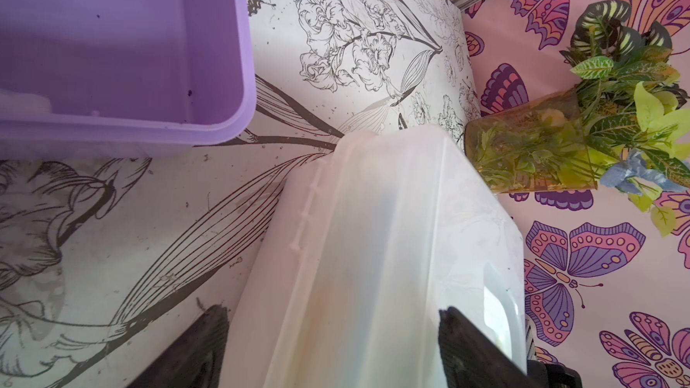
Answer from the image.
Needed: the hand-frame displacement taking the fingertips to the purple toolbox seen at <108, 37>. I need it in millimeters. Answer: 127 mm to the left; 86 mm up; 100 mm forward
